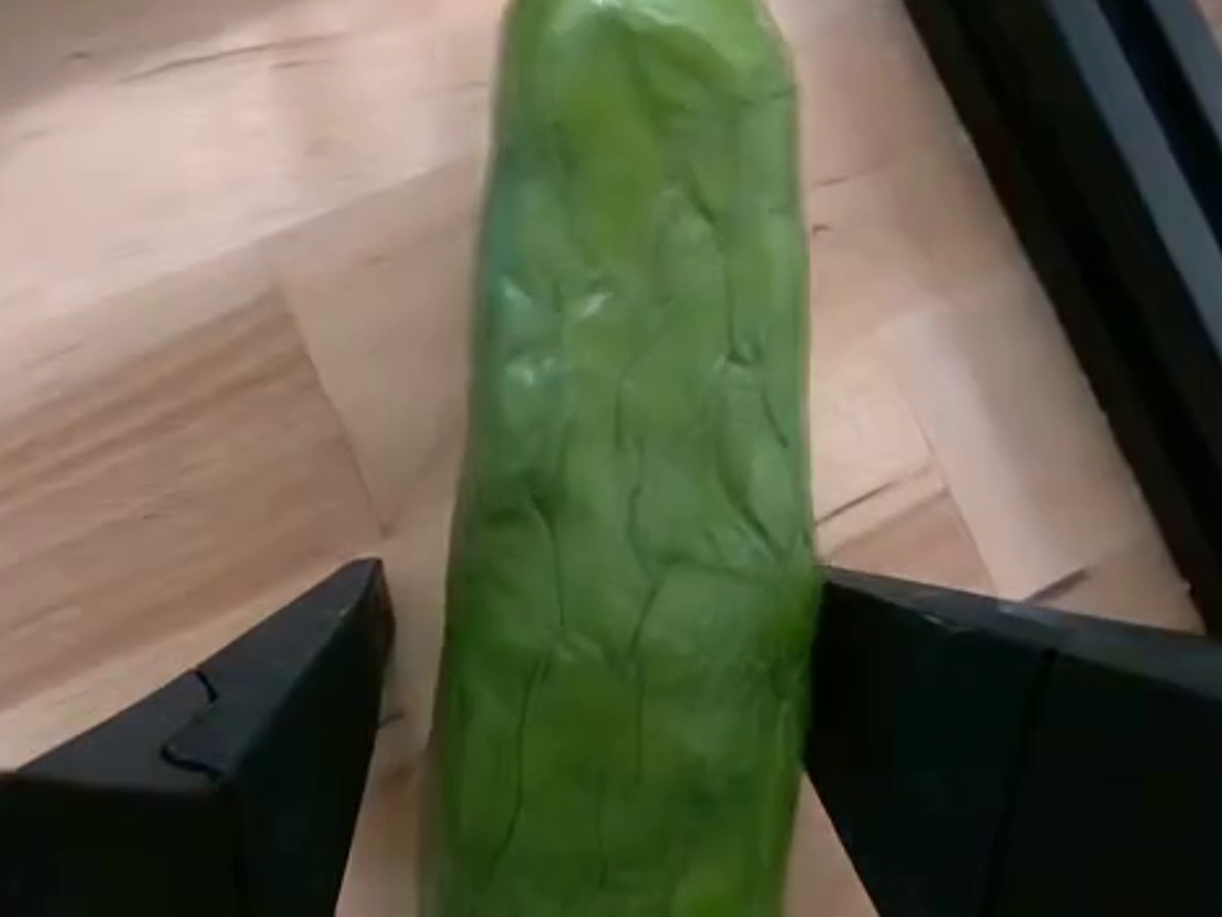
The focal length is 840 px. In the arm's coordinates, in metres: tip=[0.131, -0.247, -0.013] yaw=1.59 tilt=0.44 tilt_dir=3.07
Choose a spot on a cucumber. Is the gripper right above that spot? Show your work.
Cucumber: pixel (621, 449)
Spot straight below the gripper: (573, 590)
Gap right in the image ≈ 0.000 m
Gap up in the image ≈ 0.016 m
Image right, in the arm's axes = (cos(yaw), sin(yaw)) = (cos(1.59), sin(1.59)) = (-0.019, 1.000)
Image up, in the arm's axes = (-sin(yaw), cos(yaw)) = (-1.000, -0.019)
Move = gap right × image right + gap up × image up = 0.000 × (-0.019, 1.000) + 0.016 × (-1.000, -0.019) = (-0.016, 0.000) m
Goal = tip + move = (0.131, -0.247) + (-0.016, 0.000) = (0.115, -0.247) m
Distance to move = √((-0.016)² + 0.000²) = 0.016 m
Lined up (within 0.02 m)? 0.016 < 0.02, so yes
